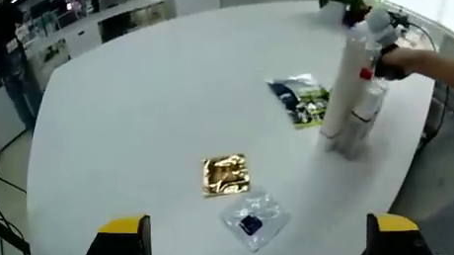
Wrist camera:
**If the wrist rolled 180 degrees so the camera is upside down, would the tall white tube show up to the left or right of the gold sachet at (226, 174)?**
left

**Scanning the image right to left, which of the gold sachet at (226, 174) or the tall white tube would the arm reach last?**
the gold sachet

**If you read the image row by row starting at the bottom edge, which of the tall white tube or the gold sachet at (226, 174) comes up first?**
the gold sachet

